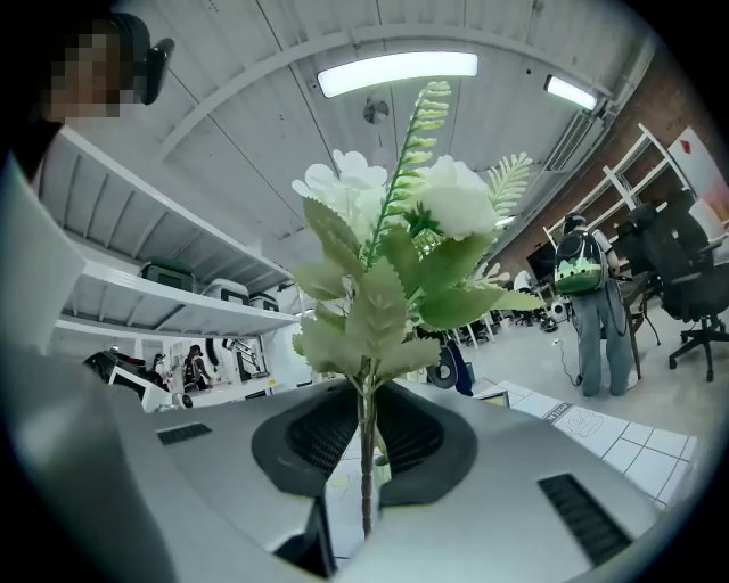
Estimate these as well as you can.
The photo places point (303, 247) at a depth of 275 centimetres.
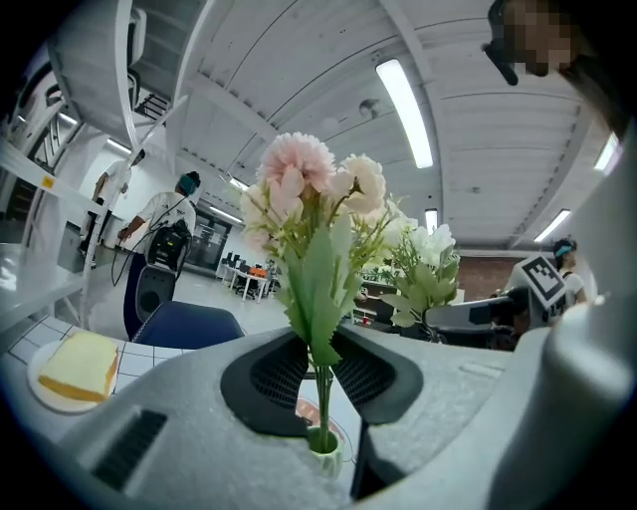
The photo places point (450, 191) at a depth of 180 centimetres.
